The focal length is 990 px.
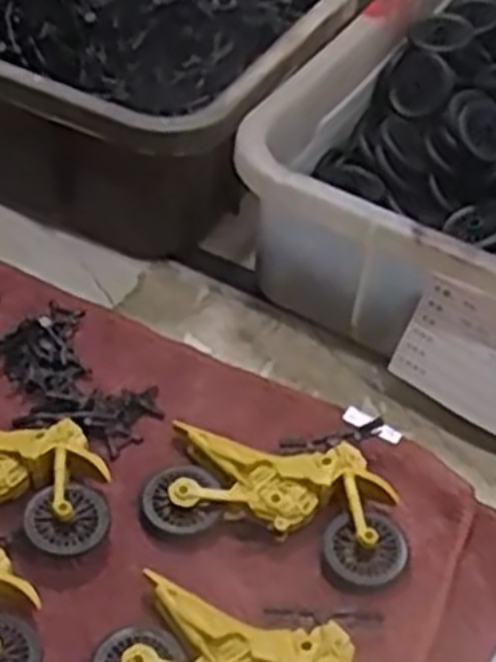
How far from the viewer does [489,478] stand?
1.601ft

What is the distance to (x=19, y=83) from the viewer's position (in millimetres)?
508

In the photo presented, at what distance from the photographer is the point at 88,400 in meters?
0.47

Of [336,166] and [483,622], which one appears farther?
[336,166]

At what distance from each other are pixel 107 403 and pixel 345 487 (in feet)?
0.40

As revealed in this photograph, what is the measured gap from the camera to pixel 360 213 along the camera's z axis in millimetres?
460

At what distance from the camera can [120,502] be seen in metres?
0.45

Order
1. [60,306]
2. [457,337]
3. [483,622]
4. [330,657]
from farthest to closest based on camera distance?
[60,306]
[457,337]
[483,622]
[330,657]

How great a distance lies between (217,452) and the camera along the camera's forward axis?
1.487 ft

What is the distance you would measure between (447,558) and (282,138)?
228mm

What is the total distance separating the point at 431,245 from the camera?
1.476ft

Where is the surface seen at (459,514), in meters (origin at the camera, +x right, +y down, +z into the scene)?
(0.096, 0.084, 0.453)

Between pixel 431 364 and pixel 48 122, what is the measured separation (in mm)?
232

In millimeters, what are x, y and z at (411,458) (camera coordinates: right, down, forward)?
(77, 61, 474)

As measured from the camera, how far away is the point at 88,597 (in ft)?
1.36

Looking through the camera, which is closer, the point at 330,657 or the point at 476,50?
the point at 330,657

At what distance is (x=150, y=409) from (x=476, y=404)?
15.9cm

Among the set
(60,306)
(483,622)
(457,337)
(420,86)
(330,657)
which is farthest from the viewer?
(420,86)

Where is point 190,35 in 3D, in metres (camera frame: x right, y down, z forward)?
(-0.037, -0.187, 0.642)

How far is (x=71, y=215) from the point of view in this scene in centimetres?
58.5

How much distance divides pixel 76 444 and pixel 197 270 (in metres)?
0.16

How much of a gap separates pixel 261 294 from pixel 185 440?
117mm
